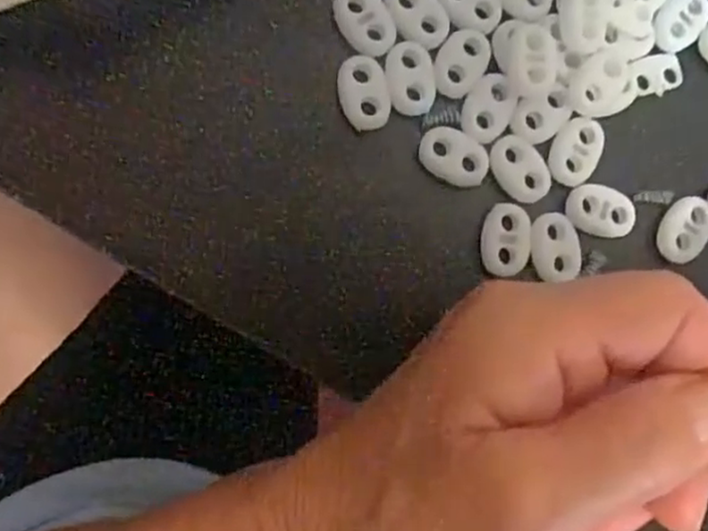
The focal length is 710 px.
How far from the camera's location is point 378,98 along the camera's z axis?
217 mm

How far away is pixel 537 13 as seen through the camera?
8.93 inches

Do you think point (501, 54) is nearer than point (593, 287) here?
No

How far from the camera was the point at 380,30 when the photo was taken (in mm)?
219

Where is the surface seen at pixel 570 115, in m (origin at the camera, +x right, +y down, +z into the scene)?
(0.069, -0.048, 0.225)

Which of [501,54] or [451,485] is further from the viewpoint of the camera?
[501,54]

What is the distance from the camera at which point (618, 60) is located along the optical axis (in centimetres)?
22.2

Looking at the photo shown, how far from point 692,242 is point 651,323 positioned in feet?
0.283

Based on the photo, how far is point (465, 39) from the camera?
223 mm

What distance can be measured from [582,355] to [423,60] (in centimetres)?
11.1

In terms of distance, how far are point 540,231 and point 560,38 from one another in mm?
62

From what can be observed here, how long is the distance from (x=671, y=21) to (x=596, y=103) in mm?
43

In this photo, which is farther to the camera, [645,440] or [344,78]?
[344,78]

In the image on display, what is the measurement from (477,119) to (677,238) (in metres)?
0.075

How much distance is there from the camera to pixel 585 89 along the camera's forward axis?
22.2cm

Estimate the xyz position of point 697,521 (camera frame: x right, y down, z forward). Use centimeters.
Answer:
(8.4, 6.2, 17.2)

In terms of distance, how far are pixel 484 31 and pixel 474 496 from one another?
0.483ft

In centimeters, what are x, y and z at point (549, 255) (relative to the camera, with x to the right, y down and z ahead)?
(6.1, -0.3, 22.2)

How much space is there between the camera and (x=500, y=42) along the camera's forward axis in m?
0.226

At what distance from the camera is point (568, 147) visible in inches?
8.85

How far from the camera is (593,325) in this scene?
155 millimetres
